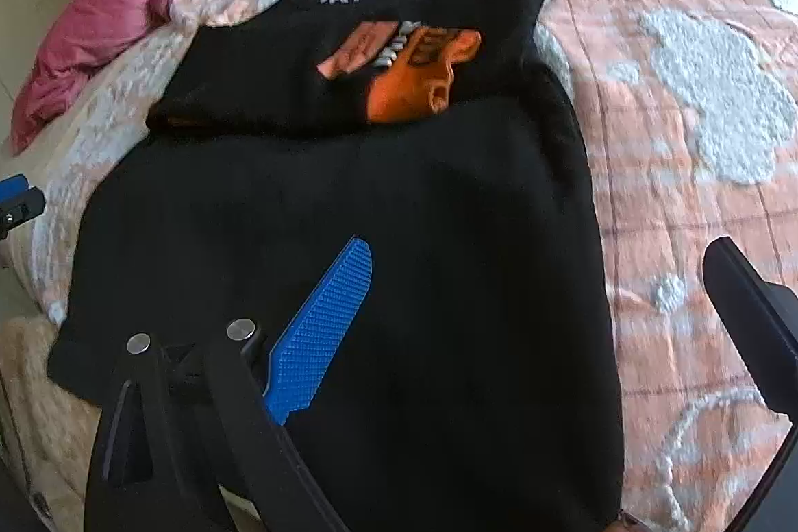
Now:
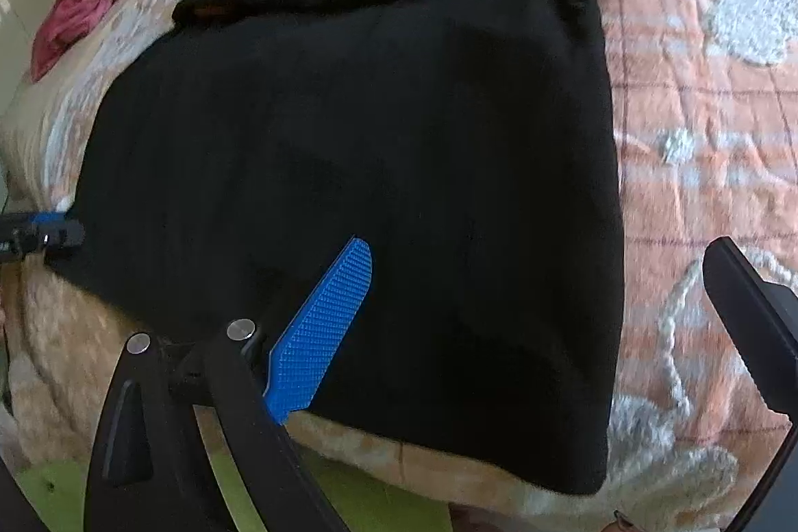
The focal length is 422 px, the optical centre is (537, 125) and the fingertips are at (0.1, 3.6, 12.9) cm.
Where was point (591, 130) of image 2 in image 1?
[584, 296]
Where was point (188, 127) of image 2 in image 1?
[177, 262]
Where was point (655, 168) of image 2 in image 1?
[648, 319]
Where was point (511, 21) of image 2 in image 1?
[493, 162]
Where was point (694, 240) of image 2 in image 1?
[687, 386]
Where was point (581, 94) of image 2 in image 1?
[572, 251]
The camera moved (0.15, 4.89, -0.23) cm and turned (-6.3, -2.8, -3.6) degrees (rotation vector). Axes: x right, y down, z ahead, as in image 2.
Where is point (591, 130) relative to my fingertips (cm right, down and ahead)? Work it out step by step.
Same point in image 1: (584, 296)
Lens distortion: too large to triangulate
Depth ≈ 16.4 cm
Right of the camera = (x - centre x) · depth / focal length = (591 - 537) · 16.4 / 422 = 2.1 cm
Down from the camera = (y - centre y) · depth / focal length = (130 - 125) · 16.4 / 422 = 0.2 cm
From the fingertips = (right, down, depth) - fingertips = (2.1, 0.2, 16.4) - (0.1, 3.6, 12.9) = (2.0, -3.4, 3.5) cm
Would closing now pinch that exact spot? no
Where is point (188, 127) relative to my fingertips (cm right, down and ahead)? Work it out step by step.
Same point in image 1: (177, 262)
Lens distortion: too large to triangulate
Depth ≈ 20.1 cm
Right of the camera ≈ -22.3 cm
Down from the camera ≈ 0.2 cm
From the fingertips = (right, down, depth) - fingertips = (-22.3, 0.2, 20.1) - (0.1, 3.6, 12.9) = (-22.4, -3.4, 7.2) cm
Would closing now pinch that exact spot? no
